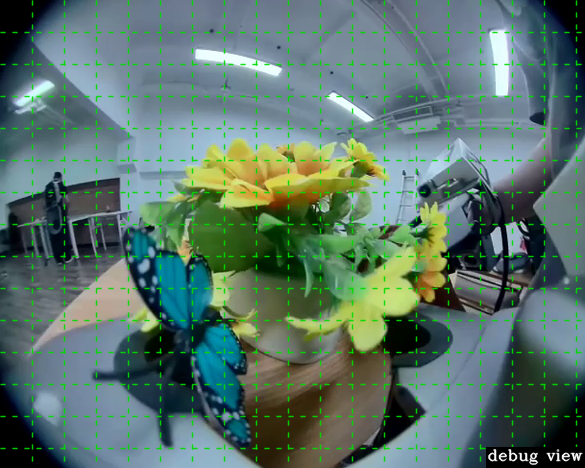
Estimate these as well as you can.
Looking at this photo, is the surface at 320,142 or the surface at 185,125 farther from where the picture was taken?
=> The surface at 320,142
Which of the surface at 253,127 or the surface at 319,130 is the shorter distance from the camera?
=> The surface at 253,127
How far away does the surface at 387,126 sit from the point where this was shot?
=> 10.0 ft
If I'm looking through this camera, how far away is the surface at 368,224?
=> 13.2 ft
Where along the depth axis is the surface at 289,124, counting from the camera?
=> 9.9 ft
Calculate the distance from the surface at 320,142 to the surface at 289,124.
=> 3.3 ft
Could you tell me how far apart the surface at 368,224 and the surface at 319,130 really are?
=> 10.0 ft
